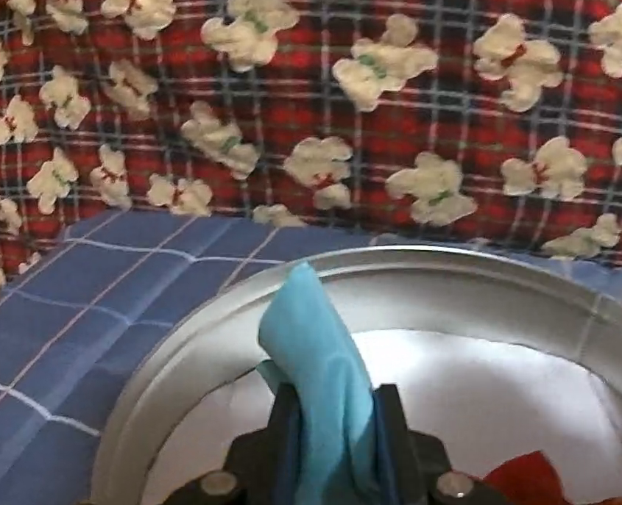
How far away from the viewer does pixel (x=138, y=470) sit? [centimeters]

It's 15.5 centimeters away.

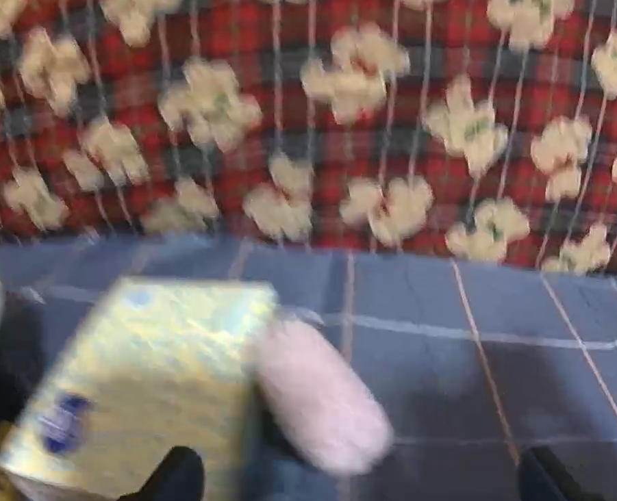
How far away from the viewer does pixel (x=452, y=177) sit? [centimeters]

It's 33.5 centimeters away.

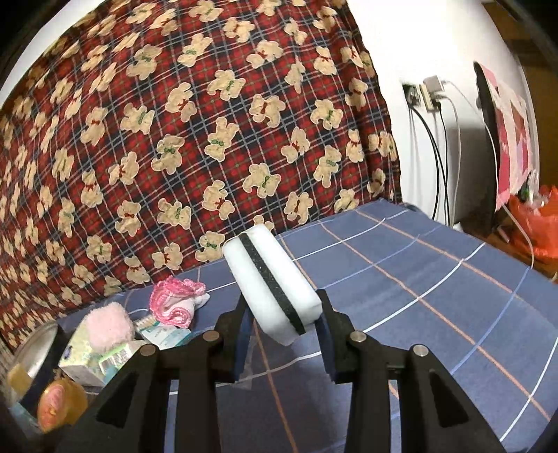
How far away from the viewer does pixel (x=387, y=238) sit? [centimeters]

It's 32.8 centimeters away.

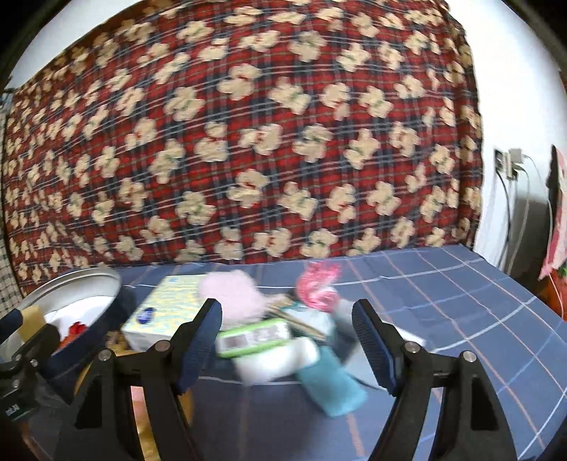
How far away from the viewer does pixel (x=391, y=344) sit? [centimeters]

It's 7.2 centimeters away.

